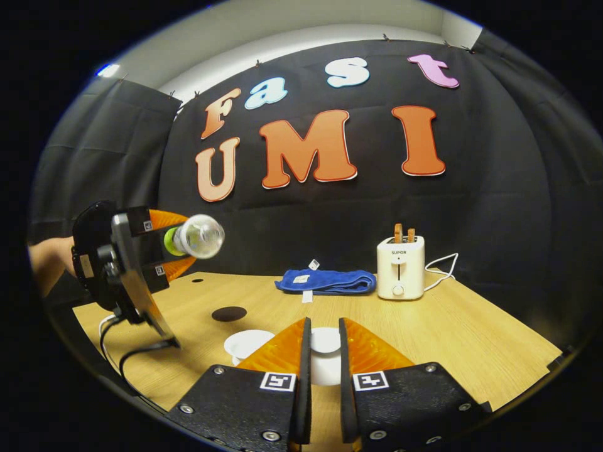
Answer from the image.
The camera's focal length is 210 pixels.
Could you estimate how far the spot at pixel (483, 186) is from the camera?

Approximately 43.2 cm.

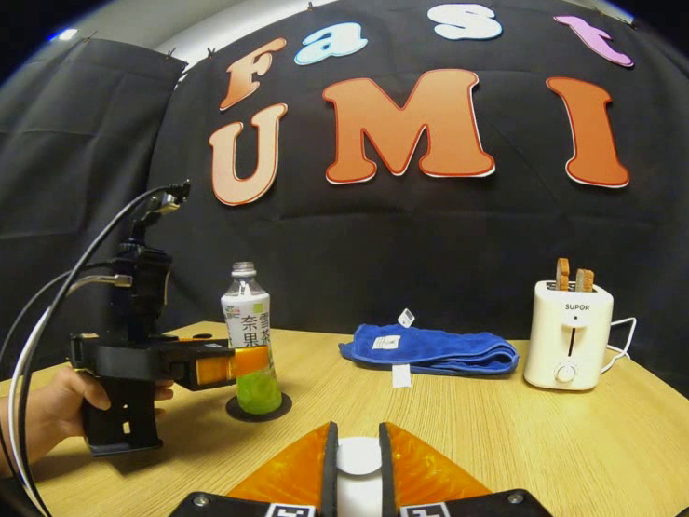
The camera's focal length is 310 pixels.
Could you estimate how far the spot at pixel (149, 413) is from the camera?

Approximately 19.0 cm.

